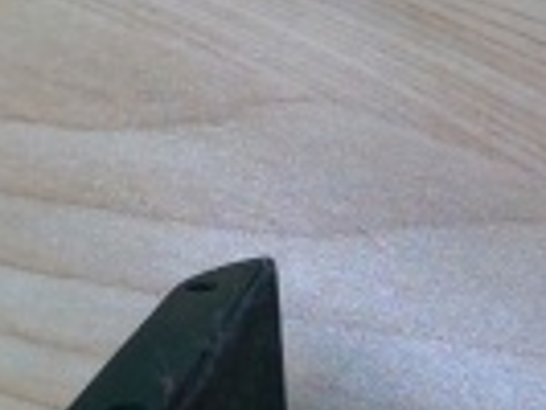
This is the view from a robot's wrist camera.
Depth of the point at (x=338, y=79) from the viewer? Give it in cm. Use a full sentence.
The camera sees the point at (x=338, y=79) at a depth of 14.0 cm.
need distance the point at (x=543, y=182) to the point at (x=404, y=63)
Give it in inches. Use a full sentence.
The point at (x=404, y=63) lies at a distance from the point at (x=543, y=182) of about 1.2 in.
